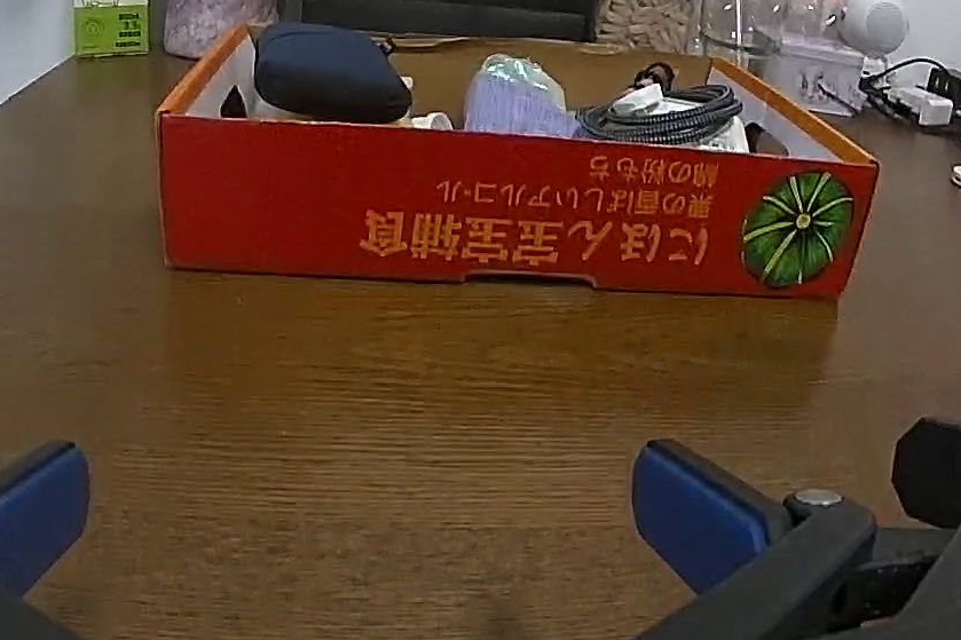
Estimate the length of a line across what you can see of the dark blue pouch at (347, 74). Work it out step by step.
True size: about 7.0 cm
Endpoints: (254, 67), (402, 79)
Apparent size = sqrt((402 - 254)^2 + (79 - 67)^2) = 148 px
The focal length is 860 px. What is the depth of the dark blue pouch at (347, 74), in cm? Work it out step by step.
Distance from the camera = focal length * true size / apparent size = 860 * 7.0 / 148 = 40.7 cm
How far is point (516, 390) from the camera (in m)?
0.311
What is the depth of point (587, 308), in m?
0.369
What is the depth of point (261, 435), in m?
0.282
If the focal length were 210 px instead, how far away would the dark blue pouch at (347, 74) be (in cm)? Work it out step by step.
Distance from the camera = focal length * true size / apparent size = 210 * 7.0 / 148 = 9.9 cm
